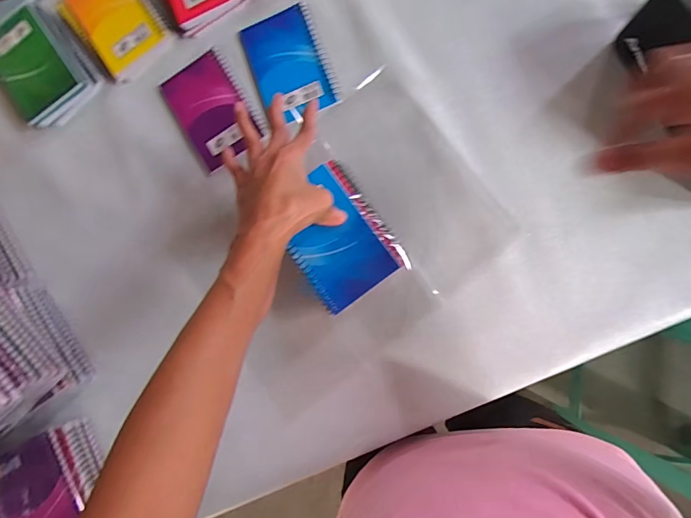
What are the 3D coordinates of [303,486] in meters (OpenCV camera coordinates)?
(-0.154, 0.828, 1.483)

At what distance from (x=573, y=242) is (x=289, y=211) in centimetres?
30.0

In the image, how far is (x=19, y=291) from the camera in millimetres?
471

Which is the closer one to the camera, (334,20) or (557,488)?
(557,488)

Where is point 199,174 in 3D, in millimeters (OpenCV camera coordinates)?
(-176, -103, 494)

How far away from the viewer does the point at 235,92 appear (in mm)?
488

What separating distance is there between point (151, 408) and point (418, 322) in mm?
279

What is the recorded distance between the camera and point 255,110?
476 mm

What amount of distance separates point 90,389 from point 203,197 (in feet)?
0.88

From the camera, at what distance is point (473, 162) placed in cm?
44.4

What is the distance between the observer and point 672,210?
413 mm

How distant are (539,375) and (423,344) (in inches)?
4.74

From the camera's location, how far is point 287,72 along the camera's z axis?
47.3 cm

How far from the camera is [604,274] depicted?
42.0cm

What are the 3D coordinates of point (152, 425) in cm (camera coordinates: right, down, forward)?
(-11.7, 10.1, 24.7)

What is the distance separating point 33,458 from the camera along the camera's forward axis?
1.465ft

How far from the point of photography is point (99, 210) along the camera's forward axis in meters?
0.51

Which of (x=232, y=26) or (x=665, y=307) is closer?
(x=665, y=307)

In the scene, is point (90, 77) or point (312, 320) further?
point (90, 77)

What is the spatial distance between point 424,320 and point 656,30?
35.0cm

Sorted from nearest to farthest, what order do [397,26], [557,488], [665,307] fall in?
[557,488]
[665,307]
[397,26]

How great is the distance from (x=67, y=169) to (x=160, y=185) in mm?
122

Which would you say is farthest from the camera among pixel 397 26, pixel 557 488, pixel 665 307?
pixel 397 26
